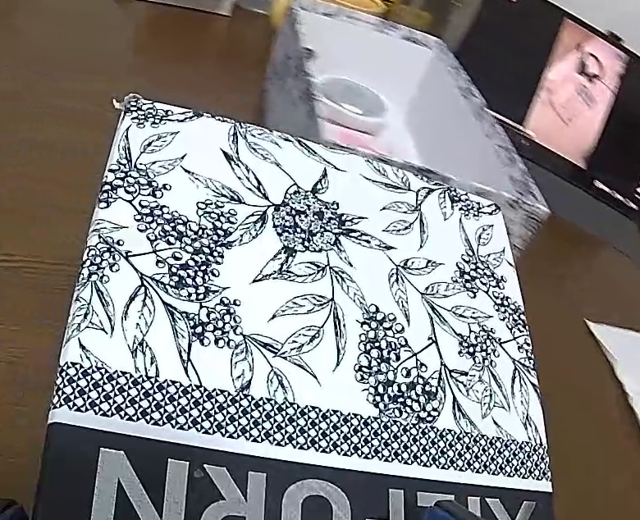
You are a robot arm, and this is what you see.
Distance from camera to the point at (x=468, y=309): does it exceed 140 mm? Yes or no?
yes
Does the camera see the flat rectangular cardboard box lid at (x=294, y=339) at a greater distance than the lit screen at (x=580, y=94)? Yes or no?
no
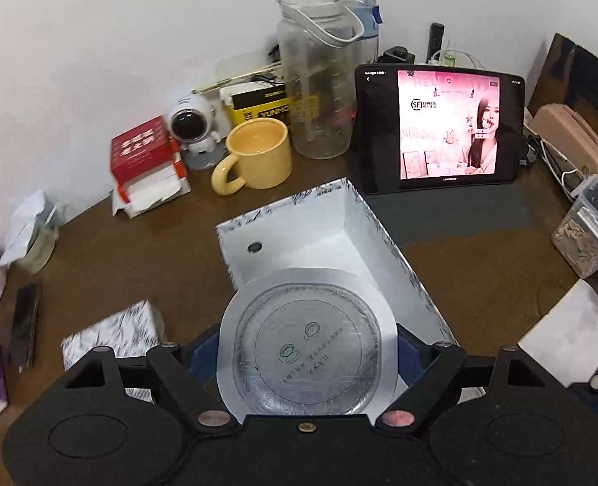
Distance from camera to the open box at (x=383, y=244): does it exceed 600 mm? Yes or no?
no
